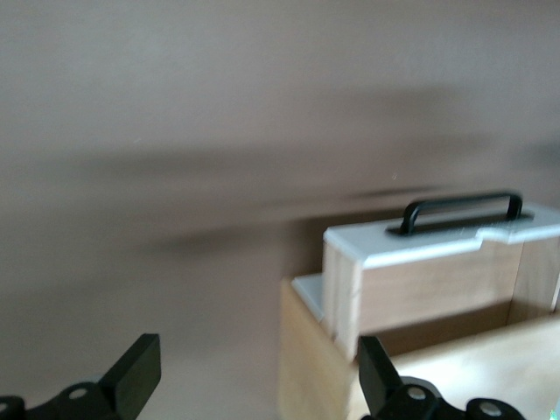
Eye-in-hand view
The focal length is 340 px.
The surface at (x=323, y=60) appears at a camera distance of 424 millimeters.
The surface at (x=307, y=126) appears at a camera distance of 445 millimeters.
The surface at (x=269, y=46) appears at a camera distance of 396 millimeters.
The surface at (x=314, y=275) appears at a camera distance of 528 millimeters.
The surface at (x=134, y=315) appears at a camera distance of 440 millimeters.
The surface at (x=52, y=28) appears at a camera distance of 320 millimeters.
